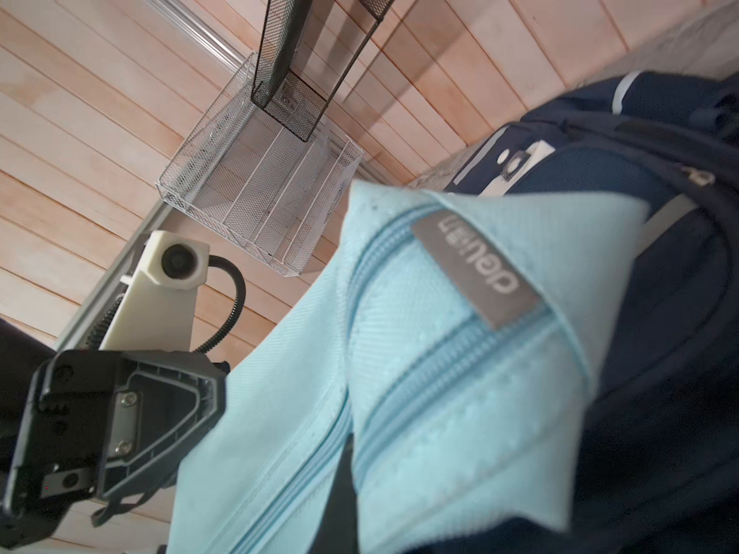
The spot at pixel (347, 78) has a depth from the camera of twenty-six inches.
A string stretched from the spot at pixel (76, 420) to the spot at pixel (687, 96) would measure sixteen inches.
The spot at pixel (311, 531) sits five inches from the camera.
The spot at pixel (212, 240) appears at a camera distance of twenty-seven inches.
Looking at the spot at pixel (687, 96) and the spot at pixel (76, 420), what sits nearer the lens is the spot at pixel (76, 420).
